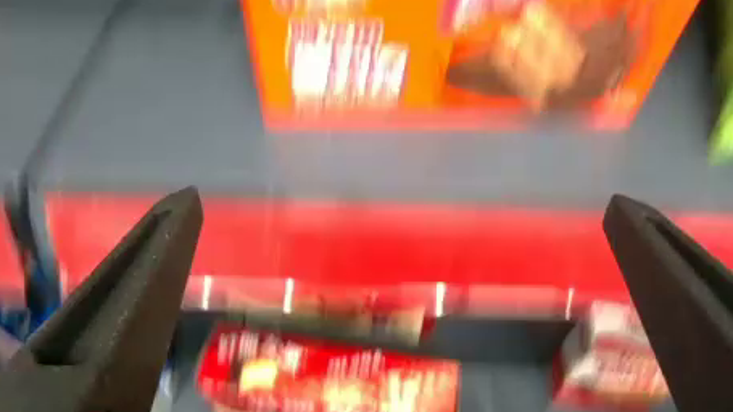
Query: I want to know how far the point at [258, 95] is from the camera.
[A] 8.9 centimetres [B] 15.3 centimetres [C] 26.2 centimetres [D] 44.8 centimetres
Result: C
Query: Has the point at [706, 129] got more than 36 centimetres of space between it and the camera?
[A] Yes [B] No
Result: B
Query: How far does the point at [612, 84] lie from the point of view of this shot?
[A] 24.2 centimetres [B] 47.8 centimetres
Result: A
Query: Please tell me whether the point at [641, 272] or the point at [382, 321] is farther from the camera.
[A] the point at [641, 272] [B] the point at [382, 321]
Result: B
